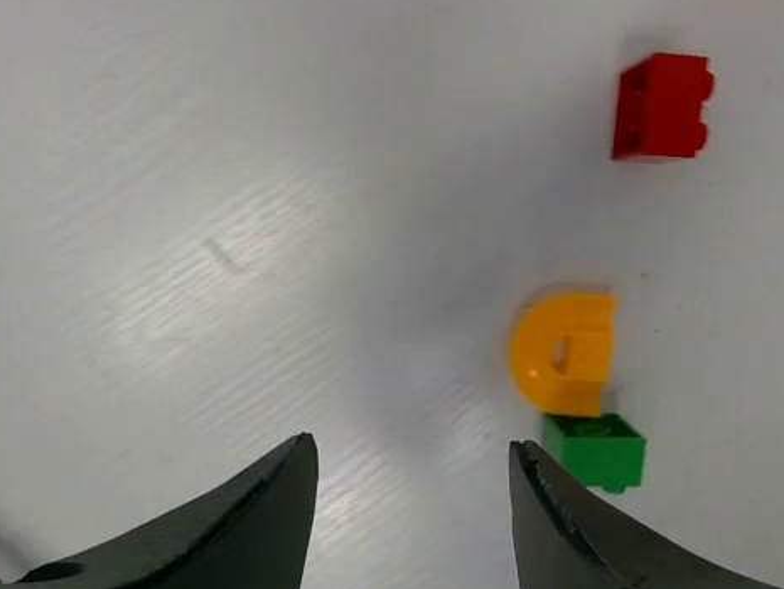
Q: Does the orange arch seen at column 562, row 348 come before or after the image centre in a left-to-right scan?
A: After.
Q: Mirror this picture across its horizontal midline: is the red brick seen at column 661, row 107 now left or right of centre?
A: Right.
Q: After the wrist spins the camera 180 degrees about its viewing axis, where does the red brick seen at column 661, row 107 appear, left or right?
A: Left.
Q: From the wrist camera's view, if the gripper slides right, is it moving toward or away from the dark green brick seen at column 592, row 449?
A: Toward.
